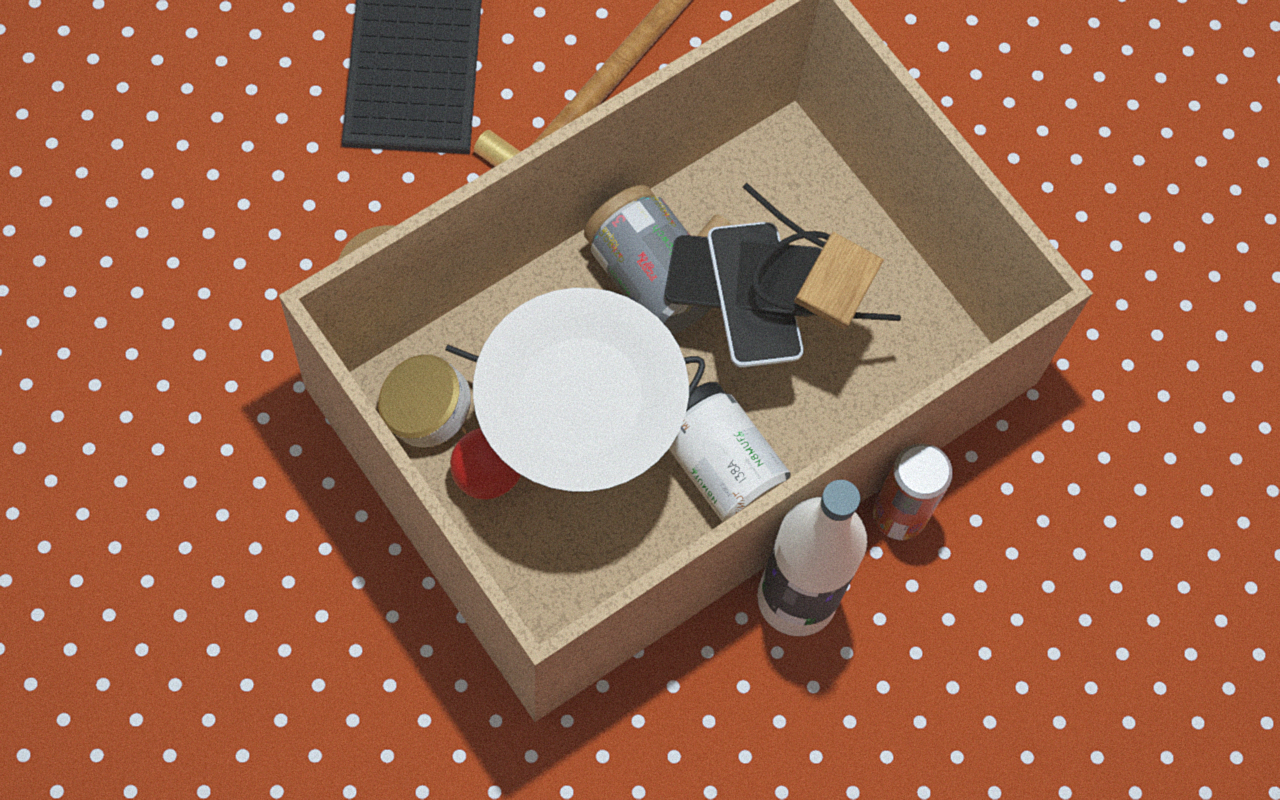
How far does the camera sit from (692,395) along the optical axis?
194.6 centimetres

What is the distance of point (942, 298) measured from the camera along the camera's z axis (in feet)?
6.817

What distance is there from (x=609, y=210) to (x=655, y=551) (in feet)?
1.092

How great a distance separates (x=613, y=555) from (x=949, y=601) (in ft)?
1.058

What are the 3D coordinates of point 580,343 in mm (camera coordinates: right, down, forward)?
(-54, -52, 1889)

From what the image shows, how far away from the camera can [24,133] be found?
6.884 feet

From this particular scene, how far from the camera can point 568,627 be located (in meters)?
1.715

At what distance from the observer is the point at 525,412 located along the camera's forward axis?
73.48 inches

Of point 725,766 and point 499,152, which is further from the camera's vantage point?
point 499,152

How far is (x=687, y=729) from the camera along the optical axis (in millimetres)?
1911

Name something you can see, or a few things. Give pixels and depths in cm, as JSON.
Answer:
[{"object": "can", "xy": [424, 400], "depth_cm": 195.8}]

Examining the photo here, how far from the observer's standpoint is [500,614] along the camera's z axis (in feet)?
5.629

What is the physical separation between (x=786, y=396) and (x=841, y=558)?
0.309 metres

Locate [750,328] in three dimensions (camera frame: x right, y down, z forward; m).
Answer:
(0.104, -0.067, 1.942)

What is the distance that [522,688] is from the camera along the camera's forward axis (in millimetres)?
1852

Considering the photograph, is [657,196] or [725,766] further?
[657,196]

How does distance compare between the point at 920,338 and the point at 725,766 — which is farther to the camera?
the point at 920,338

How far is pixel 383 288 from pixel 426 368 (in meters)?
0.104
